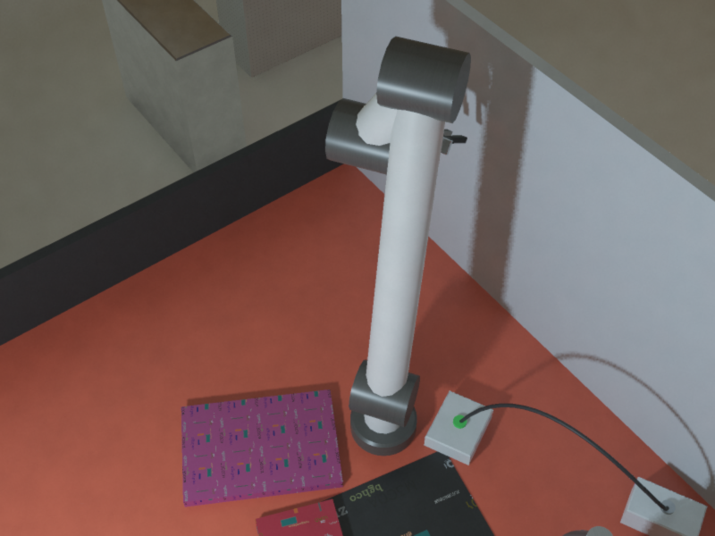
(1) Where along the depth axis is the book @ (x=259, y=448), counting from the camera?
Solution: 4.7 ft
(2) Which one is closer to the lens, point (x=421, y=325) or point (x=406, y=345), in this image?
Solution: point (x=406, y=345)
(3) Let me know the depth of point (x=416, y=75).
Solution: 3.3 ft
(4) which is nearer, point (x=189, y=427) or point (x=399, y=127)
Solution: point (x=399, y=127)
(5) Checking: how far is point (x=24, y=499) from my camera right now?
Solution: 4.6 ft
